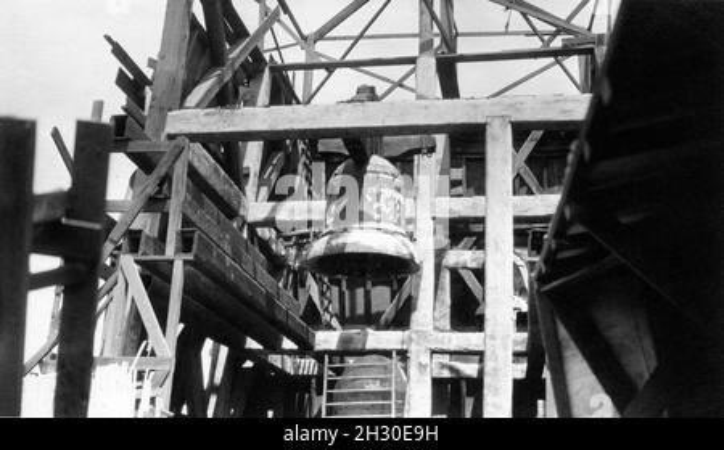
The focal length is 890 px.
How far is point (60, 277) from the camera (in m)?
3.053
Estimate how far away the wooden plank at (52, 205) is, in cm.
293.2
